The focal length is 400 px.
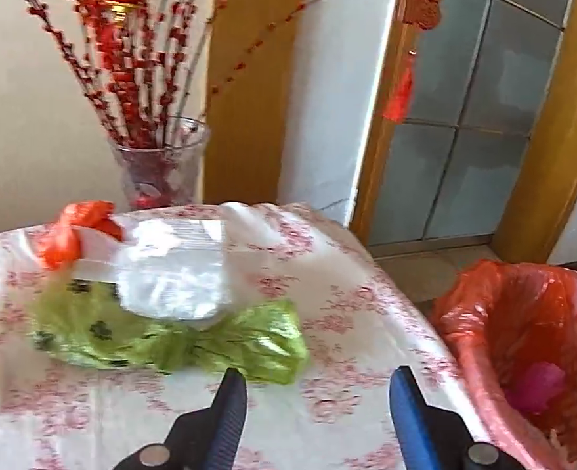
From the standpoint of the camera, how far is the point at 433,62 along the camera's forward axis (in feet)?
3.79

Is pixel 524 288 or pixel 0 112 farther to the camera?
pixel 0 112

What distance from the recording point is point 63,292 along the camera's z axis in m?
0.25

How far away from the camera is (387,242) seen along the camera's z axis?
154.8 centimetres

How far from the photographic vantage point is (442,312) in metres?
0.32

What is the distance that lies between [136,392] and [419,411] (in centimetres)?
19.2

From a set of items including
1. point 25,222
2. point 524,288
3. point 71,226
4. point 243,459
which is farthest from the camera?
point 25,222

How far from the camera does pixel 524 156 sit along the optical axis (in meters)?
1.49

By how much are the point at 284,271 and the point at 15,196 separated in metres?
0.67

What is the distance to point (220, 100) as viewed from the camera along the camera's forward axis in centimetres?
72.1

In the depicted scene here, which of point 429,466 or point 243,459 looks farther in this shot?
point 243,459

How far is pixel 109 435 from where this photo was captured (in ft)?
0.64

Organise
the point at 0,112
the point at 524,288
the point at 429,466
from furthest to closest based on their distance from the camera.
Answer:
1. the point at 0,112
2. the point at 524,288
3. the point at 429,466

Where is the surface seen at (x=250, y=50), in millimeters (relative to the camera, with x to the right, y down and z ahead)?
(-72, -333, 675)

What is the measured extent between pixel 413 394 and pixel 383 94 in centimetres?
82.3

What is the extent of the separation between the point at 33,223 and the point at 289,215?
0.65 meters

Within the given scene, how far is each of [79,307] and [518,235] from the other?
1740mm

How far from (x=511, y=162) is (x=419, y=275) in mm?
639

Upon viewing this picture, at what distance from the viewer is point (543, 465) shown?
0.18m

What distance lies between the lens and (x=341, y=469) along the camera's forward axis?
0.642 feet

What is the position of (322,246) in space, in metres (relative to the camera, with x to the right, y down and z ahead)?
(0.030, 0.010, 0.355)

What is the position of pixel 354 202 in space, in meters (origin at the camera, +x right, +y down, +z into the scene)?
(0.160, -0.081, 0.972)

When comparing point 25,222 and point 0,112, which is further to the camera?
point 25,222
